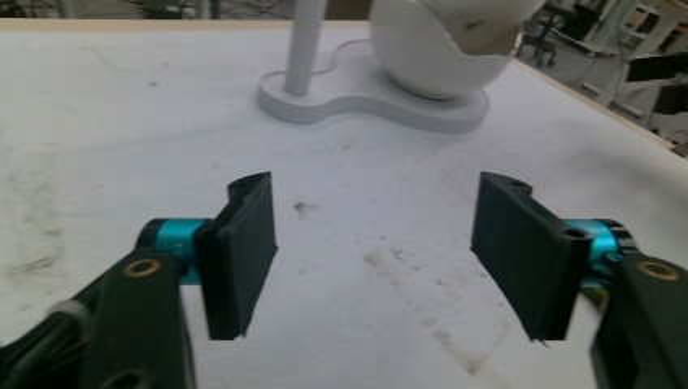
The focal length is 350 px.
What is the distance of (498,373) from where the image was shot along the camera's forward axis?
15.8cm

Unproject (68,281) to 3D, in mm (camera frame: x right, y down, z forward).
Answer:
(-108, 35, 138)

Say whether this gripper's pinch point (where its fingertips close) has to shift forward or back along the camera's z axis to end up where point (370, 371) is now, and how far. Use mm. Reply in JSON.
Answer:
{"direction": "forward", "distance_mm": 31}

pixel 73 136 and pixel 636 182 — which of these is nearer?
pixel 73 136

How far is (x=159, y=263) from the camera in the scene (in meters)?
0.070

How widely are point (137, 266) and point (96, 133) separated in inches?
6.99

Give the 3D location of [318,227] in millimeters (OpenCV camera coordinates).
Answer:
(-13, 19, 195)

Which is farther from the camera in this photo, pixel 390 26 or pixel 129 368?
pixel 390 26

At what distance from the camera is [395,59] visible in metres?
0.306

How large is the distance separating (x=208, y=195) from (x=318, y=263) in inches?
2.81

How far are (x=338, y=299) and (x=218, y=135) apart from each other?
0.138m

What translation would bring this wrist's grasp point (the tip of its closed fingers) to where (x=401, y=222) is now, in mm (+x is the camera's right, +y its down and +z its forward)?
(26, 11, 104)

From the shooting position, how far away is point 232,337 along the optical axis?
3.02 inches

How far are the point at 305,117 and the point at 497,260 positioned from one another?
20.4cm

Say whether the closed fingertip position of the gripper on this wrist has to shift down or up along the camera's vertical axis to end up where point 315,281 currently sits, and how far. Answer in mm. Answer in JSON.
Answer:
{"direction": "down", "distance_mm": 35}

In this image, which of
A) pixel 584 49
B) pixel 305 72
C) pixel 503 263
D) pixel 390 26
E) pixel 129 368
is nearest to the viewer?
pixel 129 368

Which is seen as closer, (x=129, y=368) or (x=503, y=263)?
(x=129, y=368)

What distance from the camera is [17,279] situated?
13.3 cm

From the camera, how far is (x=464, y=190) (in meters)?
0.262

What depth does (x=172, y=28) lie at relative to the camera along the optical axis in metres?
0.342

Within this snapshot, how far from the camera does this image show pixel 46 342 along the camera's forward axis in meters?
0.058

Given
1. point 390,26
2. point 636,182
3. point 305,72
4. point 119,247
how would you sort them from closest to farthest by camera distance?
point 119,247 < point 305,72 < point 390,26 < point 636,182

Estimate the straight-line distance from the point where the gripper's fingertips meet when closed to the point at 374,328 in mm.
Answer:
71

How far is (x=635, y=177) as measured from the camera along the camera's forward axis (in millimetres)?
367

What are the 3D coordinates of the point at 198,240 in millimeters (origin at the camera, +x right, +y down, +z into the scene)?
(-29, 10, 72)

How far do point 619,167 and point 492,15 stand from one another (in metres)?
0.226

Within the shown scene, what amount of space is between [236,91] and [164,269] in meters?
0.241
